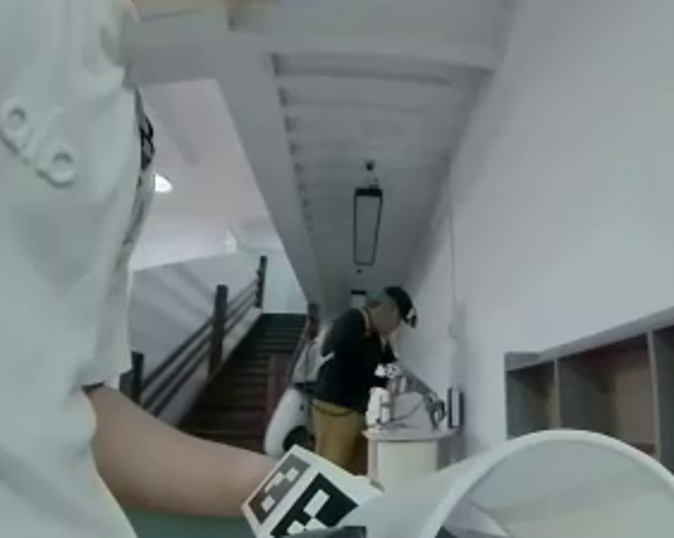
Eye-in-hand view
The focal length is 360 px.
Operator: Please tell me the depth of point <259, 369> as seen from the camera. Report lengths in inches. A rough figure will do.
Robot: 192 inches
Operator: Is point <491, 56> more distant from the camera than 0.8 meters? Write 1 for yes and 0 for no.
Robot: 1
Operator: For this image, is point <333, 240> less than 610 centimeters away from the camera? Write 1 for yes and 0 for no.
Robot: 1
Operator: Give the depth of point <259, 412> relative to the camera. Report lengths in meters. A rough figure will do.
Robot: 4.12 meters
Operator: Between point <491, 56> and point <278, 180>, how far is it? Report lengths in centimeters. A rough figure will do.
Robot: 168 centimeters
